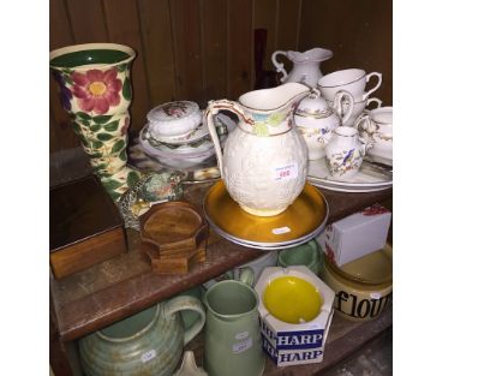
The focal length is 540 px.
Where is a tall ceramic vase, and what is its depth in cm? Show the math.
Position in the image: (99, 106)
Edges: (84, 45), (118, 200)
Apparent span = sqrt((118 - 84)^2 + (200 - 45)^2) = 159 px
Physical span: about 26.9 cm
Depth = focal length * physical span / apparent span = 540 * 26.9 / 159 = 91.4 cm
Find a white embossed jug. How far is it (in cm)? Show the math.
Position in the image: (262, 149)
Edges: (262, 89), (262, 215)
Apparent span = 215 - 89 = 126 px
Physical span: about 20.0 cm
Depth = focal length * physical span / apparent span = 540 * 20.0 / 126 = 85.7 cm
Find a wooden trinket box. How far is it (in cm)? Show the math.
Position in the image: (83, 227)
Edges: (78, 270), (89, 175)
Apparent span = sqrt((89 - 78)^2 + (270 - 175)^2) = 96 px
Physical span: about 14.9 cm
Depth = focal length * physical span / apparent span = 540 * 14.9 / 96 = 83.8 cm
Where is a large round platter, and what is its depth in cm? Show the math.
Position in the image: (267, 226)
Edges: (205, 216), (326, 221)
Apparent span = sqrt((326 - 205)^2 + (221 - 216)^2) = 121 px
Physical span: about 20.1 cm
Depth = focal length * physical span / apparent span = 540 * 20.1 / 121 = 89.7 cm
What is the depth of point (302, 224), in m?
0.907
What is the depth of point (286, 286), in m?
1.227
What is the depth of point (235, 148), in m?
0.869
